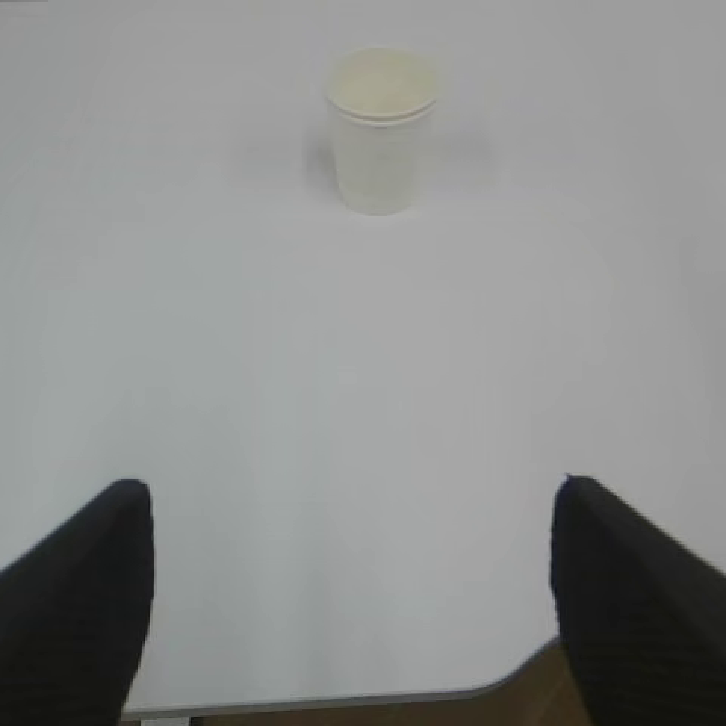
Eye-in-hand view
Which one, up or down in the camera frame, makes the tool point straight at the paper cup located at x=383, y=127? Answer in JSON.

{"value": "up"}

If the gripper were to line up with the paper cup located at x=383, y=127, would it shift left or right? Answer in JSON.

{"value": "right"}

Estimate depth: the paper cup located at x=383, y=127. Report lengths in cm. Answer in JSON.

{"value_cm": 44.0}

